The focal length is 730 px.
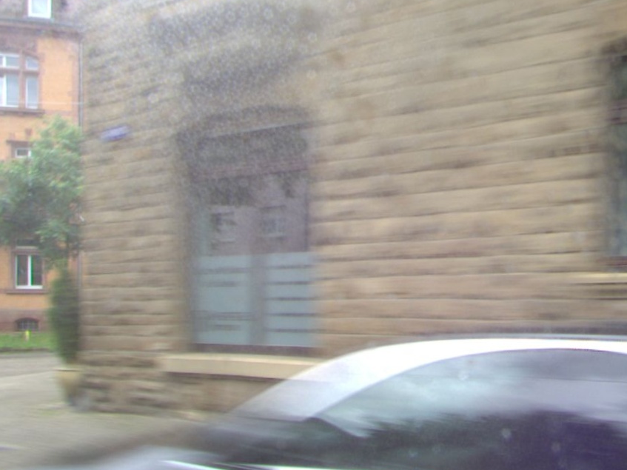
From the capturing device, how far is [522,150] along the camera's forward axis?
20.8ft

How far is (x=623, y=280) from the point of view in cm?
560

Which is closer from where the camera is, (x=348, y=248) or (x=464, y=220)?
(x=464, y=220)

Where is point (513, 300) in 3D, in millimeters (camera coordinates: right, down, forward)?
(1777, 549, 6276)

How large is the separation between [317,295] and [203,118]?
2.46m

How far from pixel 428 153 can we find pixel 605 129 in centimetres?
167

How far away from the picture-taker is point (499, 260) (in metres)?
6.40

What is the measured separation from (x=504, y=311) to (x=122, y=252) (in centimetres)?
528

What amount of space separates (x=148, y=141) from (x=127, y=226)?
1.05 m

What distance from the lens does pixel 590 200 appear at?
592 cm

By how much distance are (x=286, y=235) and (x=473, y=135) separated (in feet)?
32.4

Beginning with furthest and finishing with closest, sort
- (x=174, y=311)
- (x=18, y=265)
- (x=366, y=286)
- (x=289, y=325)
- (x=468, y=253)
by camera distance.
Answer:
(x=18, y=265), (x=174, y=311), (x=289, y=325), (x=366, y=286), (x=468, y=253)

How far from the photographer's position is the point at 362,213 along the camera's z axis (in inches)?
291

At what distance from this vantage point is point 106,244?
9.87m

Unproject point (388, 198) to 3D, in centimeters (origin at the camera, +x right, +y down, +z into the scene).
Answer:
(75, -34, 722)

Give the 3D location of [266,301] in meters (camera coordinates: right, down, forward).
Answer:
(-0.51, 0.75, 8.58)

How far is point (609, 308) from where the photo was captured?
5.74 metres

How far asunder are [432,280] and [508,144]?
1.41 metres

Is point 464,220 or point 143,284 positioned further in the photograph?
point 143,284

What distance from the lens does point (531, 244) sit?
6193mm

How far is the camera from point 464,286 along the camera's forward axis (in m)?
6.59

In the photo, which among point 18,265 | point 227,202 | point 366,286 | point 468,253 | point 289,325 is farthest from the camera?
point 18,265

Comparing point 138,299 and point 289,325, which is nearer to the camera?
point 289,325
